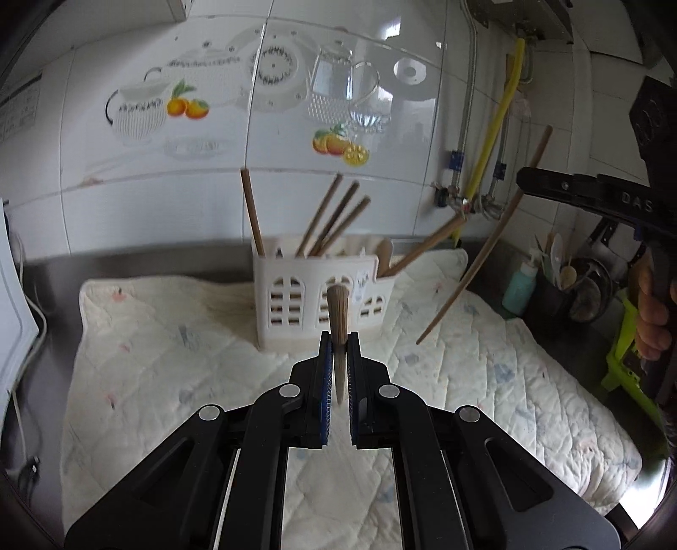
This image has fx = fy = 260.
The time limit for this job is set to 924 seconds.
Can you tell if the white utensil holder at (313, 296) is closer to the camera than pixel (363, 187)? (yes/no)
yes
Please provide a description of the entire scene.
A black two-jaw gripper holds a slender wooden utensil above a pale quilted cloth spread over a counter. Behind it stands a white plastic holder containing several wooden sticks or utensils, against a tiled wall decorated with pictures of fruit and tableware. At the right, a hand holds another black device near a wooden stick, with pipes and assorted kitchen items in the background.
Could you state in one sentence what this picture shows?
The picture shows a black gripper grasping a wooden utensil in front of a white holder filled with wooden sticks on a quilted cloth.
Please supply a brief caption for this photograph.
Gripper holding a wooden utensil in a kitchen
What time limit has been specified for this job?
The specified time limit is 924 seconds.
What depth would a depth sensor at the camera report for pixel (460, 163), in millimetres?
442 millimeters
